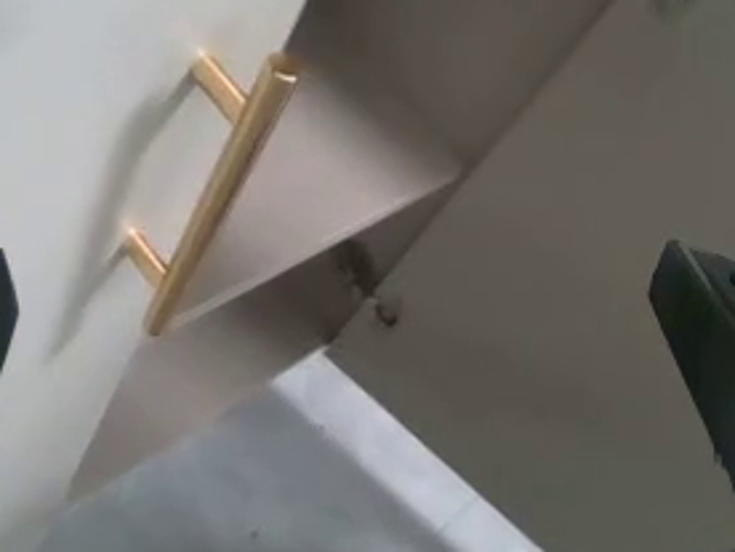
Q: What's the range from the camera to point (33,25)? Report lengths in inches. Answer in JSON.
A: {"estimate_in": 7.7}
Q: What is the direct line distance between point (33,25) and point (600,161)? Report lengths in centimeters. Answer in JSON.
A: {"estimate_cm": 55.2}
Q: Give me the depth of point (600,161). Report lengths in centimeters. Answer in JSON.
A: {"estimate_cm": 68.4}
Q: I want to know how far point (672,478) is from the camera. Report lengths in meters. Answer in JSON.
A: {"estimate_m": 0.793}
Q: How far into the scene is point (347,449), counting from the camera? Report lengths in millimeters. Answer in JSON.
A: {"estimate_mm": 1036}
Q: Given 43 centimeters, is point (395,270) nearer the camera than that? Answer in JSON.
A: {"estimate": false}
